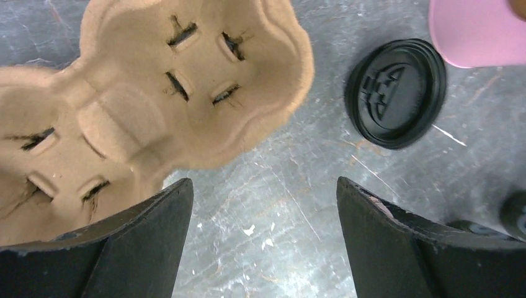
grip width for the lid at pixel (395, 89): 3.6 in
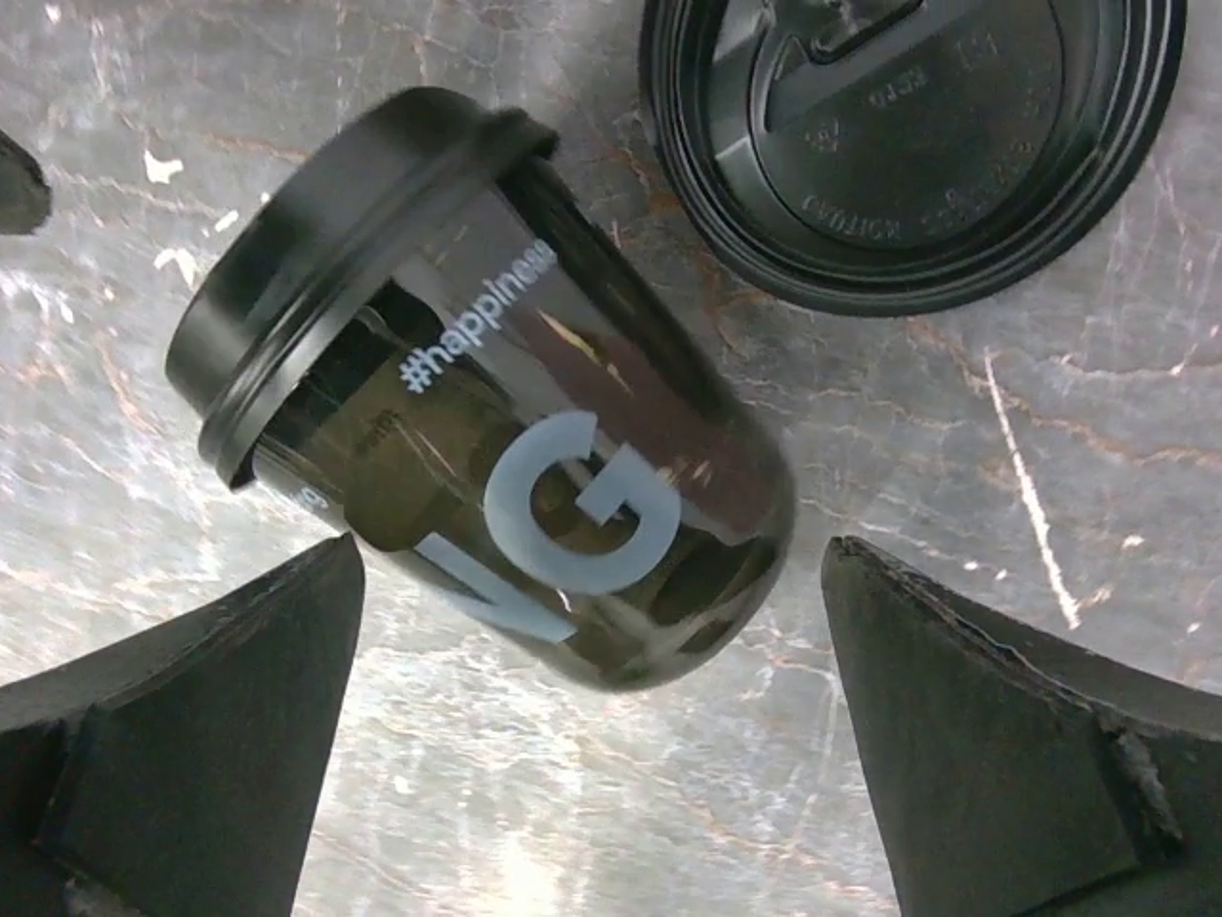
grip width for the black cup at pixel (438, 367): 2.6 in
